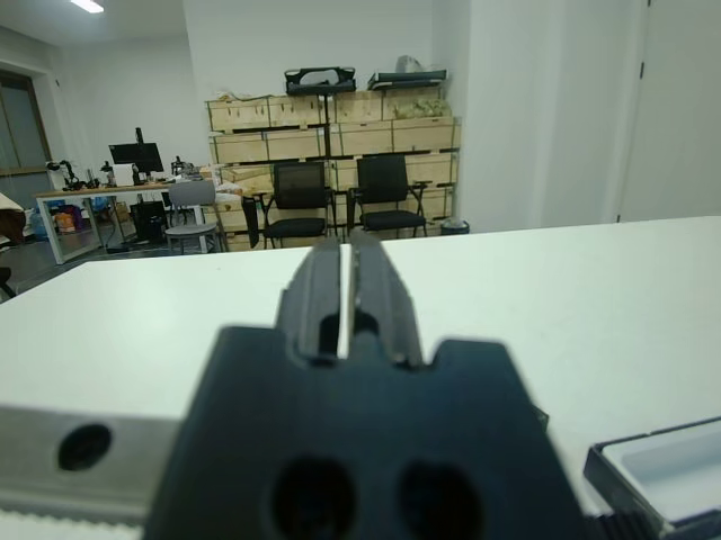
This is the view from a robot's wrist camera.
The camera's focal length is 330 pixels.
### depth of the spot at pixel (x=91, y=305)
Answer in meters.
0.478m

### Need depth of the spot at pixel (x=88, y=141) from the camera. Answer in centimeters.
458.7cm

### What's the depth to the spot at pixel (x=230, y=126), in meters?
2.985m

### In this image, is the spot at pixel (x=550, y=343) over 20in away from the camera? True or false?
false

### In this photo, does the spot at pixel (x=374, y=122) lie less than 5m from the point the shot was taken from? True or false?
true

